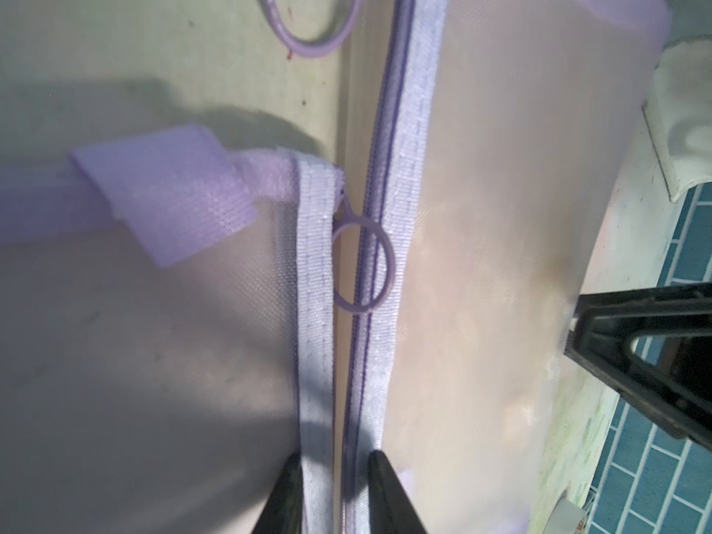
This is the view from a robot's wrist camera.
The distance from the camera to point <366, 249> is 3 in.
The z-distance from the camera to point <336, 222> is 3 in.
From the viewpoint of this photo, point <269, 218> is 3 in away.
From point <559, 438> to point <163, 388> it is 15 in.
